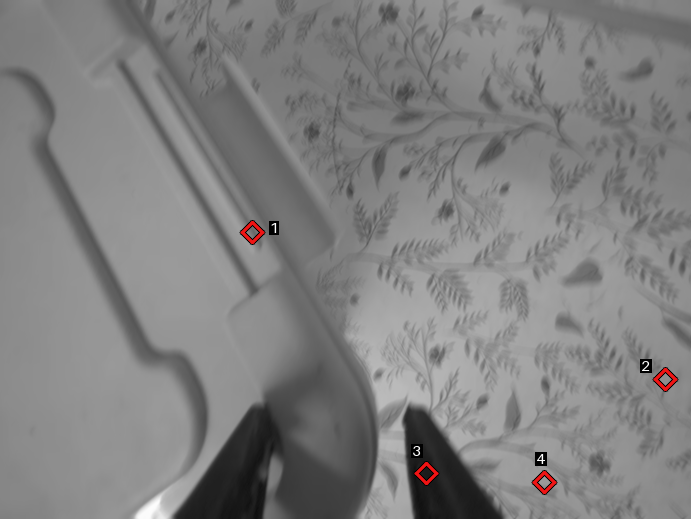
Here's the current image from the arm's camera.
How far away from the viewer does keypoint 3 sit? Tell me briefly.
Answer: Close to 0.078 m.
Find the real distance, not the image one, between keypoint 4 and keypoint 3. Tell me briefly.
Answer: approx 0.248 m
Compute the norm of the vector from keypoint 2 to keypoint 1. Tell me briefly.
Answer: About 0.325 m, straight-line.
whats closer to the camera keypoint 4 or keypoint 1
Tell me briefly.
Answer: Looks like keypoint 1.
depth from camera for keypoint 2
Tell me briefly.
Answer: Roughly 0.250 m.
